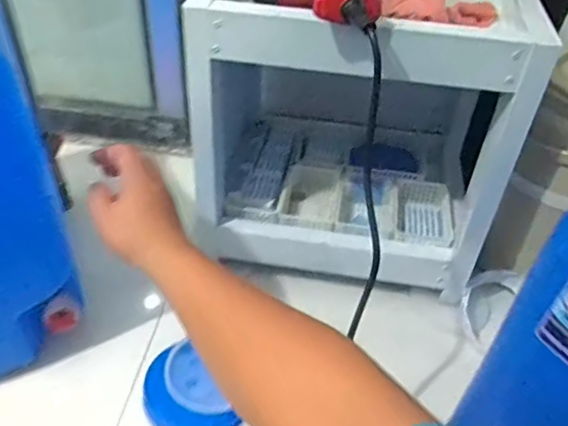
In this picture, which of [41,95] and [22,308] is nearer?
[22,308]

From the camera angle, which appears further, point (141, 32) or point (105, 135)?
point (105, 135)

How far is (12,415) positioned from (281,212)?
410mm

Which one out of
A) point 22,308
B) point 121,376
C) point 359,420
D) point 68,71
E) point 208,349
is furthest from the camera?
point 68,71

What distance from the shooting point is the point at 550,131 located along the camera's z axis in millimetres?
631

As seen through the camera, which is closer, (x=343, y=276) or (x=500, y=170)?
(x=500, y=170)

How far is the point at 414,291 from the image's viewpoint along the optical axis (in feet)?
2.381

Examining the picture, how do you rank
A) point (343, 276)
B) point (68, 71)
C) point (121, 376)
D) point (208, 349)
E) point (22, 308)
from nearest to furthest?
point (208, 349) < point (22, 308) < point (121, 376) < point (343, 276) < point (68, 71)

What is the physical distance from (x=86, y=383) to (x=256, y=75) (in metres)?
0.530

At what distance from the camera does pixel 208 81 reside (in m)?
0.588

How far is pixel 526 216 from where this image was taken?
691 mm

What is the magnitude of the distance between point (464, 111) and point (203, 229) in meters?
0.413

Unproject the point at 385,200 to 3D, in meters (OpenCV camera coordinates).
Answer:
(0.142, -0.017, 0.783)

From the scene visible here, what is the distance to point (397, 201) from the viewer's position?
2.567 ft

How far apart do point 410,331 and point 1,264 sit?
19.36 inches

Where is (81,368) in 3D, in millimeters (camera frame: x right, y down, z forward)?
(-255, 196, 682)

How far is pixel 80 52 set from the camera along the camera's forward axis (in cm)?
89.3

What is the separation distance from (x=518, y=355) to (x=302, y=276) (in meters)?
0.361

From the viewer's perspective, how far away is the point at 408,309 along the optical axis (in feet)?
2.370

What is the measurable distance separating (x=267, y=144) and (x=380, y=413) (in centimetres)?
56.5

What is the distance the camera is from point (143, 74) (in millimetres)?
902

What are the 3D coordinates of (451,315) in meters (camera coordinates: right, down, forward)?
(0.215, 0.133, 0.711)

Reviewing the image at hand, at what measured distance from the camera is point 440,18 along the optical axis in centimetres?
54.0
